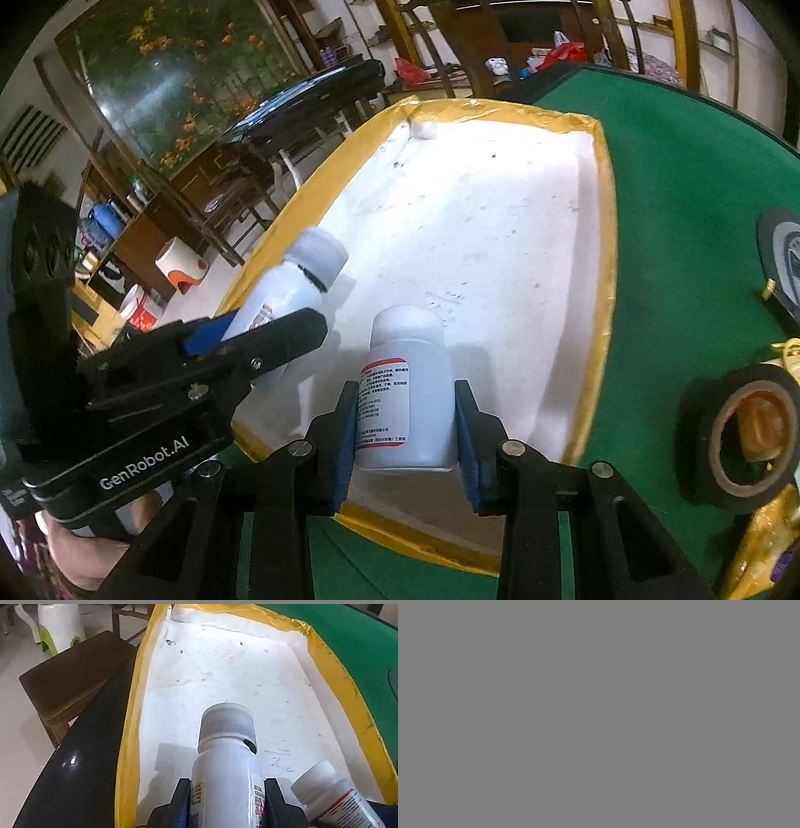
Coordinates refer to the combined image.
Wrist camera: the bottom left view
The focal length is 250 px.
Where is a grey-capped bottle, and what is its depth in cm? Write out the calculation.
Pixel: (224, 780)
Edges: (191, 785), (263, 785)
Span in pixels = 263 - 191 = 72 px
Physical span ≈ 3.1 cm
Depth = focal length * physical span / span in pixels = 250 * 3.1 / 72 = 10.8 cm
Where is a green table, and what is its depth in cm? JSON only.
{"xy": [359, 646], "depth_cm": 37.1}
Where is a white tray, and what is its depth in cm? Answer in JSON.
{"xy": [240, 666], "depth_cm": 22.3}
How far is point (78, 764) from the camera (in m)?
0.141
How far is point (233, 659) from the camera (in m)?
0.226
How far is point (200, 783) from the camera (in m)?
0.105
